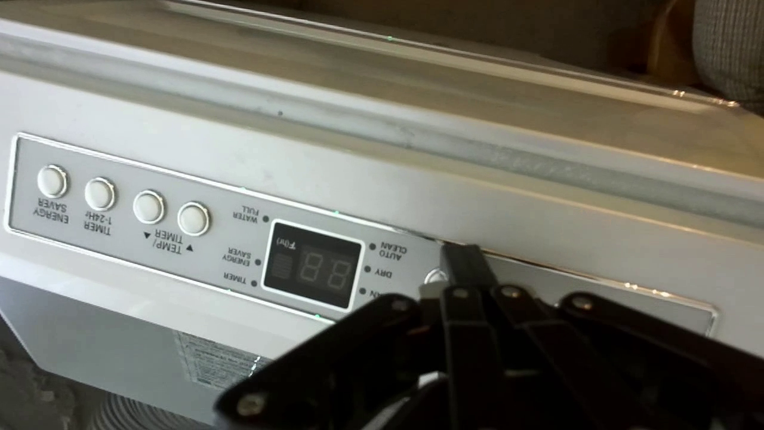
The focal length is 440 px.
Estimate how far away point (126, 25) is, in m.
0.24
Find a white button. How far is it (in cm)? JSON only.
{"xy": [51, 177], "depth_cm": 20.7}
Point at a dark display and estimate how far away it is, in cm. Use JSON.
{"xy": [311, 267], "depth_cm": 19.2}
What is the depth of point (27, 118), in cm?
20.6
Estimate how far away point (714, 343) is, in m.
0.10
